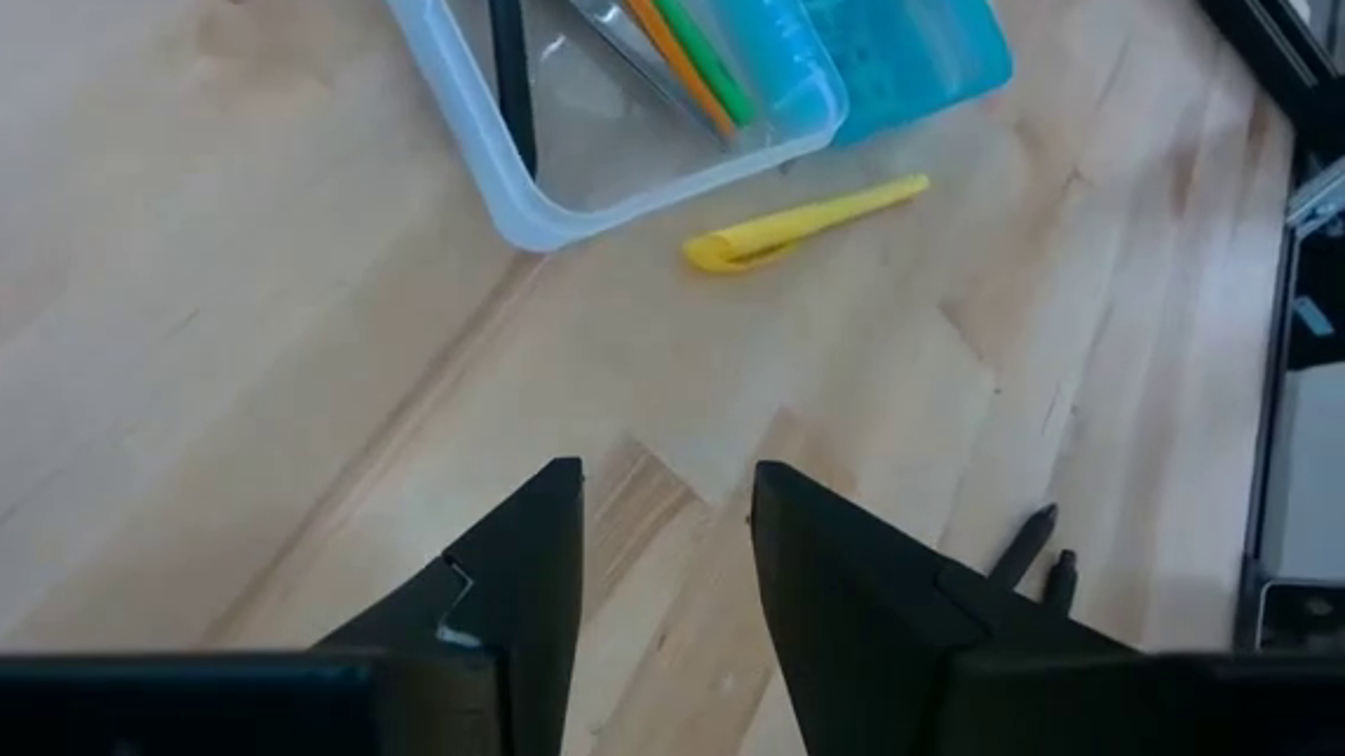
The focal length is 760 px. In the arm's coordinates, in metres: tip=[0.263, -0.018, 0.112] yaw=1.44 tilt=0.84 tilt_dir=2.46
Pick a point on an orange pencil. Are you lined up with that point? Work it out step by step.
Orange pencil: pixel (674, 57)
Where the gripper would land if lowered straight down: (423, 556)
Offset right in the image ≈ 0.067 m
Offset up in the image ≈ 0.171 m
Image right, in the arm's axes = (cos(yaw), sin(yaw)) = (cos(1.44), sin(1.44)) = (0.130, 0.991)
Image up, in the arm's axes = (-sin(yaw), cos(yaw)) = (-0.991, 0.130)
Move = offset right · image right + offset up · image up = 0.067 · (0.130, 0.991) + 0.171 · (-0.991, 0.130) = (-0.161, 0.089) m
Target = tip + move = (0.263, -0.018) + (-0.161, 0.089) = (0.102, 0.071) m
Length of the move = √((-0.161)² + 0.089²) = 0.184 m
Lined up (within 0.02 m)? 0.184 ≥ 0.02, so no
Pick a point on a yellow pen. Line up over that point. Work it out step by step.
Yellow pen: pixel (731, 250)
Where the gripper would land if lowered straight down: (423, 556)
Offset right in the image ≈ 0.099 m
Offset up in the image ≈ 0.109 m
Image right, in the arm's axes = (cos(yaw), sin(yaw)) = (cos(1.44), sin(1.44)) = (0.130, 0.991)
Image up, in the arm's axes = (-sin(yaw), cos(yaw)) = (-0.991, 0.130)
Move = offset right · image right + offset up · image up = 0.099 · (0.130, 0.991) + 0.109 · (-0.991, 0.130) = (-0.095, 0.112) m
Target = tip + move = (0.263, -0.018) + (-0.095, 0.112) = (0.168, 0.094) m
Length of the move = √((-0.095)² + 0.112²) = 0.147 m
Lined up before the move (within 0.02 m)? 0.147 ≥ 0.02, so no
